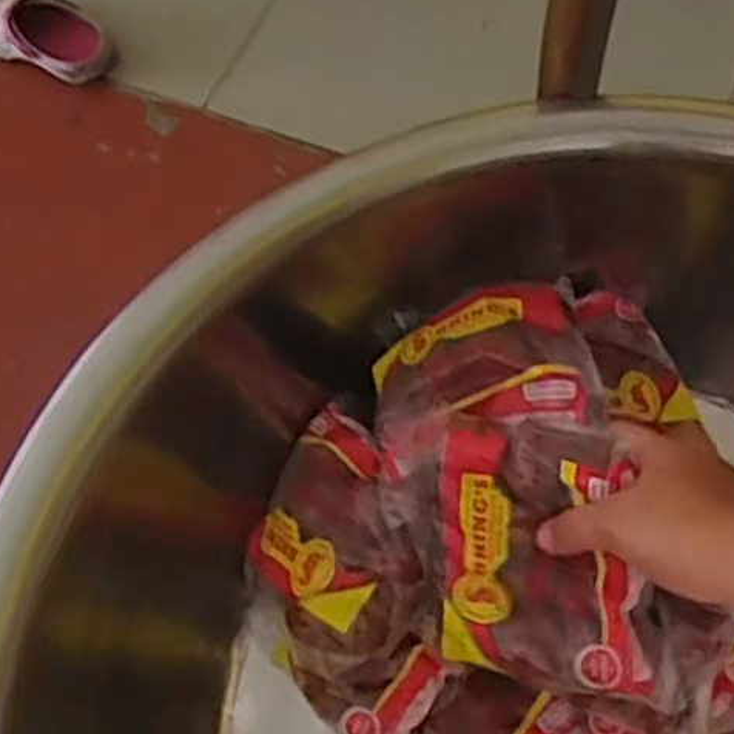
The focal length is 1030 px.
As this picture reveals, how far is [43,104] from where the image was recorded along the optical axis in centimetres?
130.6

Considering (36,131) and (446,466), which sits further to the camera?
(36,131)

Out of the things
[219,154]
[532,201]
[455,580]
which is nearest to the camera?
[455,580]

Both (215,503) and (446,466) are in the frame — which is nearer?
(446,466)

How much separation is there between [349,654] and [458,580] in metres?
0.070

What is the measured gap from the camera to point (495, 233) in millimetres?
614

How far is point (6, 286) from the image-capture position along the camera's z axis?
1.238 metres

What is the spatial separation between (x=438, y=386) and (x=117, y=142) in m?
0.824

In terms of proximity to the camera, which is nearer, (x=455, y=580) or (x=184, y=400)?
(x=455, y=580)

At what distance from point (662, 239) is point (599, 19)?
130 millimetres

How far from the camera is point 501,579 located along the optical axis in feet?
1.719

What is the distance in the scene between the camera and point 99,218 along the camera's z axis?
4.048ft

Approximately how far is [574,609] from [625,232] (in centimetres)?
21.7

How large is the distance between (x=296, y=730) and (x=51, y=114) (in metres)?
0.941

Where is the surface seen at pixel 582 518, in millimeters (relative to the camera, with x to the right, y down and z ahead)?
(102, 72, 490)

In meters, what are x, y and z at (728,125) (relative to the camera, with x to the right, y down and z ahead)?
(0.194, -0.130, 0.545)

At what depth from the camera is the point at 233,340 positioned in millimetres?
625

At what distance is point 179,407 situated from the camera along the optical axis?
632mm

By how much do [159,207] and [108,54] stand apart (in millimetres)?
224

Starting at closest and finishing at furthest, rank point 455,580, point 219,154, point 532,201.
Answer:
point 455,580 → point 532,201 → point 219,154

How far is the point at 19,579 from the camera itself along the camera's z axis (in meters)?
0.479

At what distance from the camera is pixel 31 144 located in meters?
1.296

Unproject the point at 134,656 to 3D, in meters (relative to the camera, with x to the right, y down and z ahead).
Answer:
(-0.144, 0.179, 0.657)
